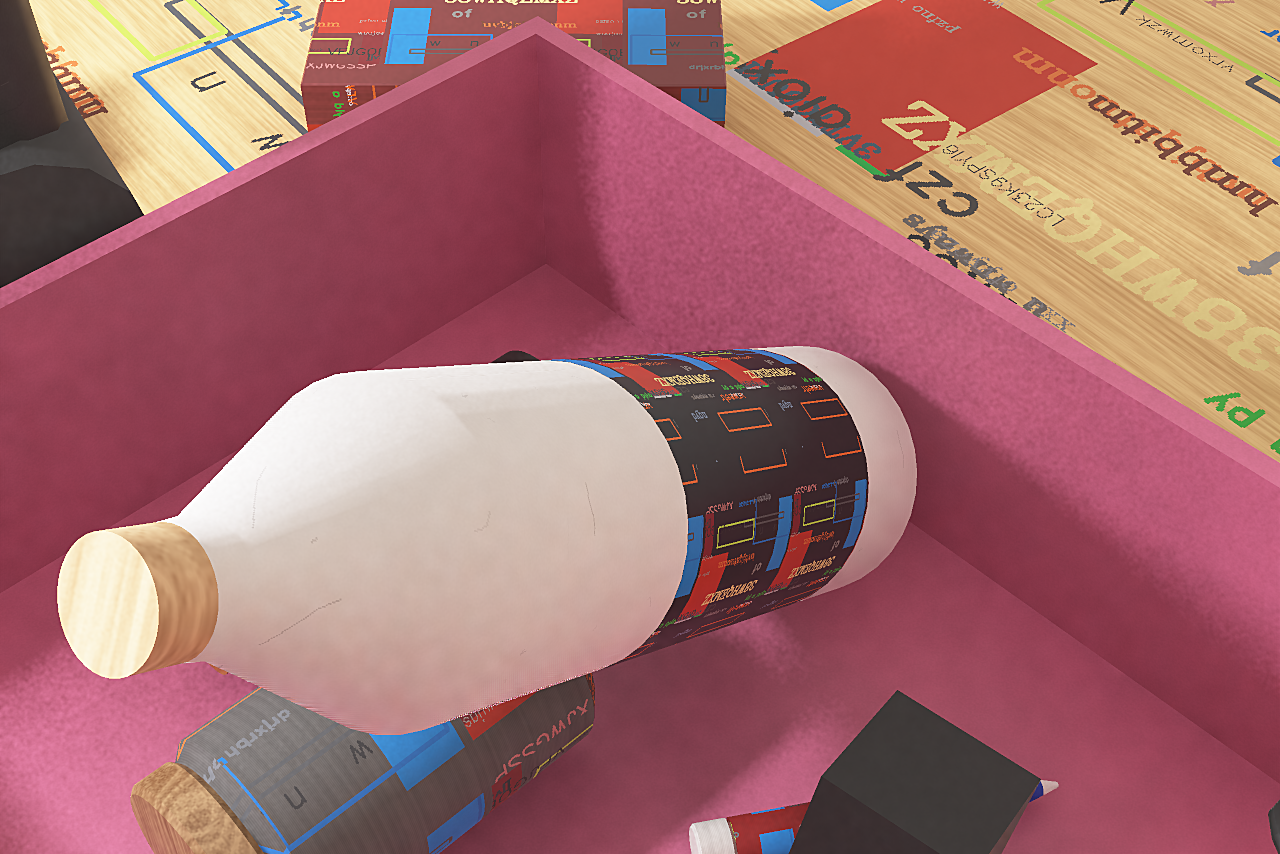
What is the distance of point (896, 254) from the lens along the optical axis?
56.6 centimetres

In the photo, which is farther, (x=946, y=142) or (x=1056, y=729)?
(x=946, y=142)

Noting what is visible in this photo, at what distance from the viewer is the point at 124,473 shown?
24.55 inches

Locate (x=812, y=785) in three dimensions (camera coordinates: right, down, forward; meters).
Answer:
(0.057, 0.118, 0.558)

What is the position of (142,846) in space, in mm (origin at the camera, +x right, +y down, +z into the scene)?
(-159, 134, 540)

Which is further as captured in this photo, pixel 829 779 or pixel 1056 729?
pixel 1056 729

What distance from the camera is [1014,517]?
23.25 inches

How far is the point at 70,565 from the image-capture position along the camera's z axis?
0.345 m

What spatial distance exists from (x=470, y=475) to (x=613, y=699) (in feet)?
0.715

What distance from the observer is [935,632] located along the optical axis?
0.602 meters

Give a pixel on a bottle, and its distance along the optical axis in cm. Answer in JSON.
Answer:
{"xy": [502, 528], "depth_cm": 38.1}

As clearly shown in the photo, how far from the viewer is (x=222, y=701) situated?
579 mm

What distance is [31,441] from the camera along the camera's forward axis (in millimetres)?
583

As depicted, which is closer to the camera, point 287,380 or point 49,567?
point 49,567

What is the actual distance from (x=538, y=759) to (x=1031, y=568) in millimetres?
194

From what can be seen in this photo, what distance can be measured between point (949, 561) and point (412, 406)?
294 mm

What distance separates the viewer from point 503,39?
652 mm

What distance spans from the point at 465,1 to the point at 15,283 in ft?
0.946
